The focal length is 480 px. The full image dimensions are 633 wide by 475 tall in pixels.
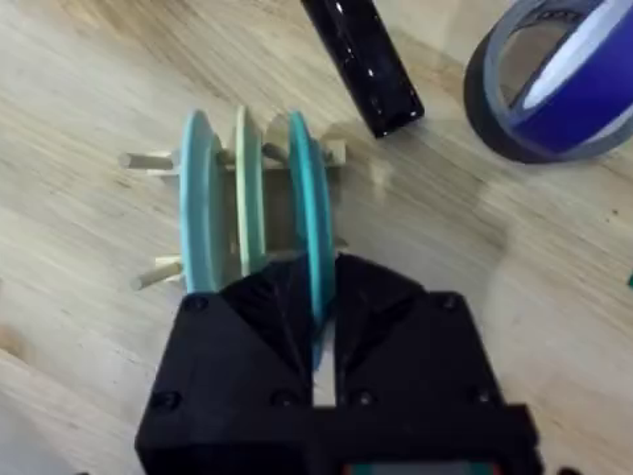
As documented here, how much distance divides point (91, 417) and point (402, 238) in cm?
25.0

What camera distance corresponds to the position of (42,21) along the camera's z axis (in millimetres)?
318

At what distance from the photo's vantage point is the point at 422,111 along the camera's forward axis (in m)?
0.292

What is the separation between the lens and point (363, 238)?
1.035ft

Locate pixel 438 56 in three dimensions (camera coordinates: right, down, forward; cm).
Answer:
(7.7, -11.4, 30.1)

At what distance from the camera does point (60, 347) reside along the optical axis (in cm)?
33.9

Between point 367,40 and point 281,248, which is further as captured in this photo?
point 281,248

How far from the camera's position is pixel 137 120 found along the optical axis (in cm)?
32.0

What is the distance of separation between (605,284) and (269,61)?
25.8cm

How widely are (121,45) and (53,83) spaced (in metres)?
0.054

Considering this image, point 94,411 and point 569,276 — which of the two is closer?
point 569,276

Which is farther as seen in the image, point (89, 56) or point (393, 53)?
point (89, 56)

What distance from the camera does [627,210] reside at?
0.987 feet

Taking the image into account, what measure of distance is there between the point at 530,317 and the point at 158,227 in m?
0.252

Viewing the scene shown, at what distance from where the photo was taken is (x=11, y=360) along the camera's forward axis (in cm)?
34.3

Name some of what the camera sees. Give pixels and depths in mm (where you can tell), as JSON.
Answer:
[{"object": "pale green plate", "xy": [247, 177]}, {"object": "black cylinder", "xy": [360, 61], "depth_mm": 271}, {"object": "purple tape roll", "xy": [591, 66], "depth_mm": 185}, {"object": "dish rack", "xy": [156, 161], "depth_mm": 287}, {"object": "bright-turquoise plate", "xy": [303, 185]}, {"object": "paler blue plate", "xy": [197, 198], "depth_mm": 212}]

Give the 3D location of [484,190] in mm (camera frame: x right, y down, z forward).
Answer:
(107, -30, 307)

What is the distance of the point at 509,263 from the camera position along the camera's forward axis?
12.19 inches
